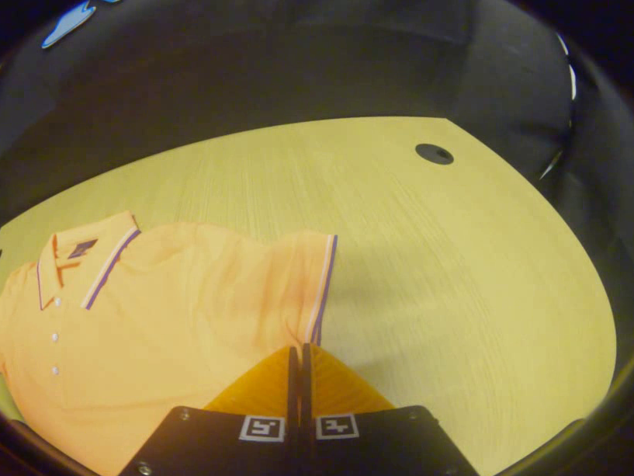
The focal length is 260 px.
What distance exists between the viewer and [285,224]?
0.223m

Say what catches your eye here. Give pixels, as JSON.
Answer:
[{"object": "striped sleeve", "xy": [317, 287]}]

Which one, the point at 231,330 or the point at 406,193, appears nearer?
the point at 231,330

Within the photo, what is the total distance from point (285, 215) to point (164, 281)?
12.5 cm

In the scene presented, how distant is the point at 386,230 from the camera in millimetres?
217

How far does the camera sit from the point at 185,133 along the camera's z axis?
0.342 m

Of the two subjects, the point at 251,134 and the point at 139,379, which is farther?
the point at 251,134

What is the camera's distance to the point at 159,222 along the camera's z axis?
0.234 meters

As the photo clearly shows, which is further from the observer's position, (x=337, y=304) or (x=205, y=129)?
(x=205, y=129)

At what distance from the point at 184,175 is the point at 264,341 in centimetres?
26.1

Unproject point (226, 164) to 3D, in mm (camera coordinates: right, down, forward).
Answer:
(-111, -110, 301)

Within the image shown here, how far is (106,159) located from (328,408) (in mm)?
503

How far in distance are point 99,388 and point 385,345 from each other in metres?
0.227

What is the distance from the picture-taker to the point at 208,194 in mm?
260

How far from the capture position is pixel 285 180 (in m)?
0.268

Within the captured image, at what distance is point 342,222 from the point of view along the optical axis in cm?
22.3

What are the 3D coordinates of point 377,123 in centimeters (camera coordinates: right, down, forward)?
(10.2, -21.3, 37.4)

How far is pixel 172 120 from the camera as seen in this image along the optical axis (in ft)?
1.035
